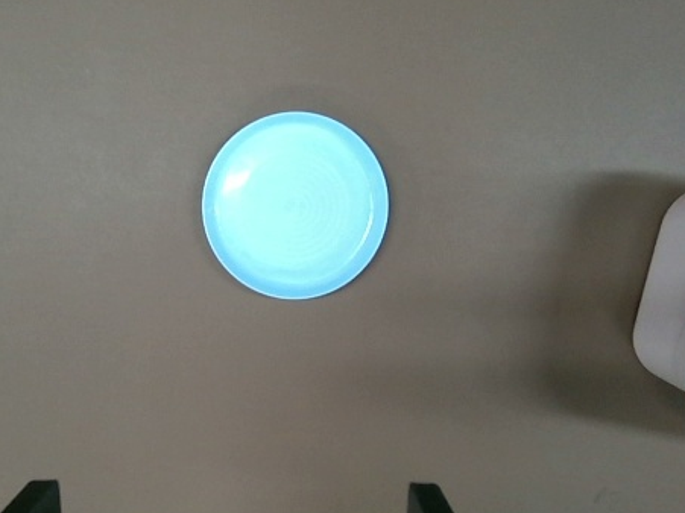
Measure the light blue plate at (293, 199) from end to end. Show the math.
True span ~ 18.6 cm
Endpoints: (202, 205), (388, 205)
Span in the image = 388 - 202 = 186 px
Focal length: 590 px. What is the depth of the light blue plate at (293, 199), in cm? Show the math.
Depth = focal length * true span / span in the image = 590 * 18.6 / 186 = 59.0 cm
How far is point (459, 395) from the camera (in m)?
0.623
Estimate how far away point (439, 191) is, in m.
0.598
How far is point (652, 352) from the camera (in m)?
0.559
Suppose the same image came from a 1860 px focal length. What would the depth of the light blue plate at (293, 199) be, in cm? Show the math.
Depth = focal length * true span / span in the image = 1860 * 18.6 / 186 = 186.0 cm
